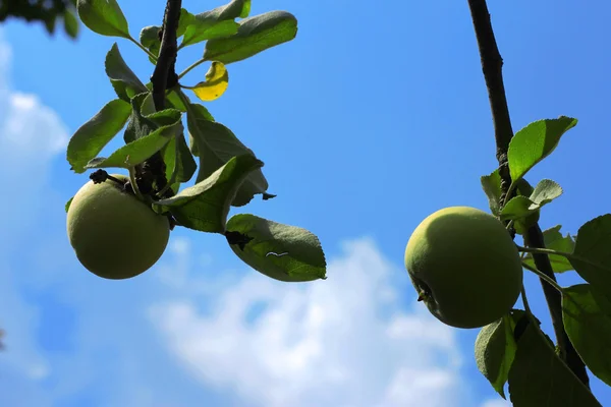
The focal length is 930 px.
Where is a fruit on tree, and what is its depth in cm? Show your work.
Location: (464, 267)
Endpoints: (432, 214), (497, 318)
Span in the image = √((497 − 432)² + (318 − 214)²) = 123 px
Actual span ≈ 7.0 cm
Depth = focal length × actual span ÷ span in the image = 930 × 7.0 ÷ 123 = 52.9 cm
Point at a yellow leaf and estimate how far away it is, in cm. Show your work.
Location: (213, 82)
Endpoints: (202, 99), (224, 65)
Span in the image = √((224 − 202)² + (99 − 65)²) = 40 px
Actual span ≈ 2.9 cm
Depth = focal length × actual span ÷ span in the image = 930 × 2.9 ÷ 40 = 67.4 cm
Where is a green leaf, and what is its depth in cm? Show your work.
Location: (210, 196)
Endpoints: (178, 221), (258, 160)
Span in the image = √((258 − 178)² + (221 − 160)²) = 101 px
Actual span ≈ 5.2 cm
Depth = focal length × actual span ÷ span in the image = 930 × 5.2 ÷ 101 = 47.9 cm
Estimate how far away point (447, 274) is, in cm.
52.2
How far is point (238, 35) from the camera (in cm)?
63.0
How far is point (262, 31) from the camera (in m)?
0.625
